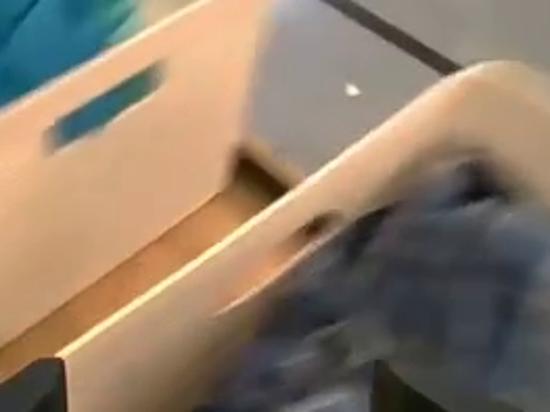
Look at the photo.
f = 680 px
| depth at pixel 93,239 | 18.1 inches. |
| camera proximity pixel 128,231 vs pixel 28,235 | Pixel 28,235. |
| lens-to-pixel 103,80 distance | 14.0 inches. |
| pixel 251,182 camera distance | 24.1 inches. |
